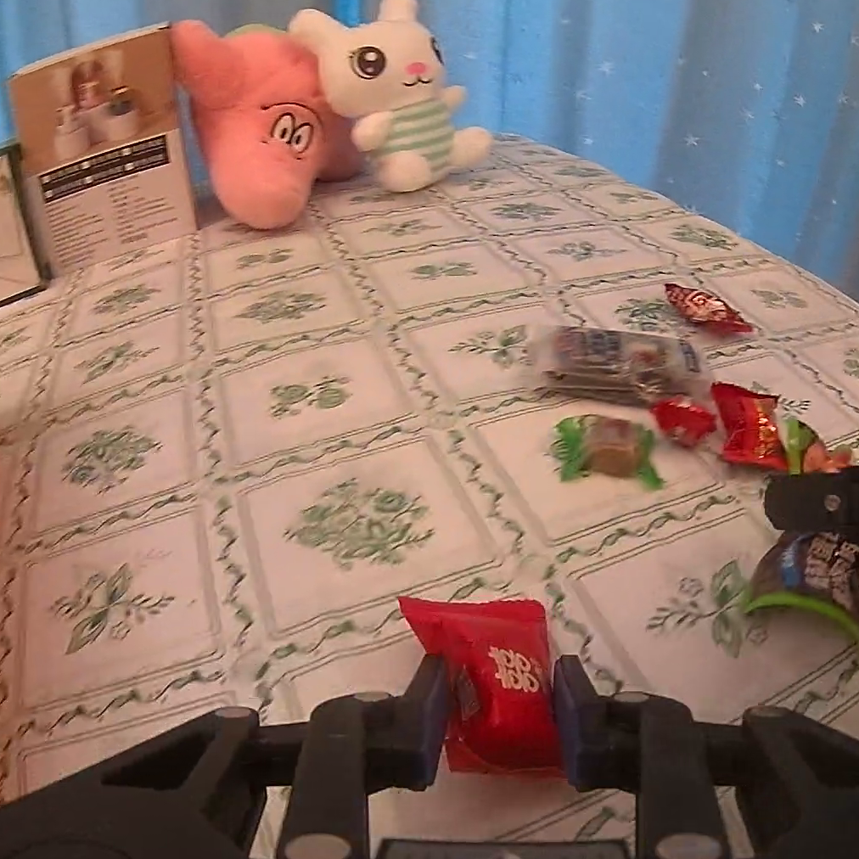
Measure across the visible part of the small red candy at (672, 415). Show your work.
Real size ≈ 2.7 cm
Edge pixels: (652, 405), (708, 433)
Size in the image = √((708 − 652)² + (433 − 405)²) = 63 px
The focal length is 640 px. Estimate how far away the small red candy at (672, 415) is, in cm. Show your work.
Depth = focal length × real size / size in the image = 640 × 2.7 / 63 = 27.4 cm
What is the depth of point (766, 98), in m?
0.662
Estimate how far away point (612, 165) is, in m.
0.774
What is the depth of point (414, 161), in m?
0.445
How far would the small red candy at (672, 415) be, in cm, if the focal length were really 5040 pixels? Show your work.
Depth = focal length × real size / size in the image = 5040 × 2.7 / 63 = 216.0 cm
